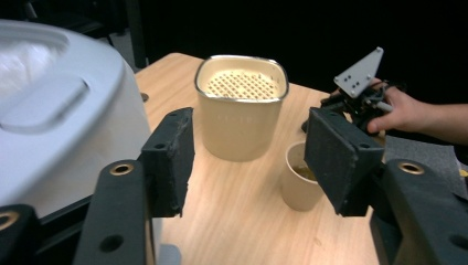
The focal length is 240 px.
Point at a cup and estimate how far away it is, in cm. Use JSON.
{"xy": [301, 190], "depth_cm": 30.8}
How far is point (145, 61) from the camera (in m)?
1.647
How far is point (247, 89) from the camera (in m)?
0.397
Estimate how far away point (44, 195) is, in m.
0.083
